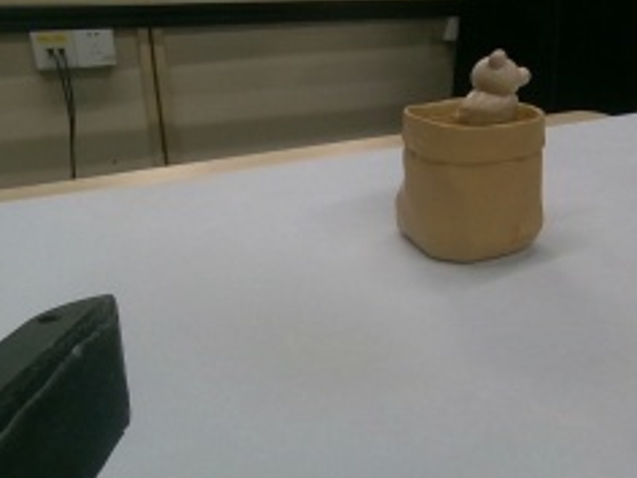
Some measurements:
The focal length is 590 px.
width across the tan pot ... 75 millimeters
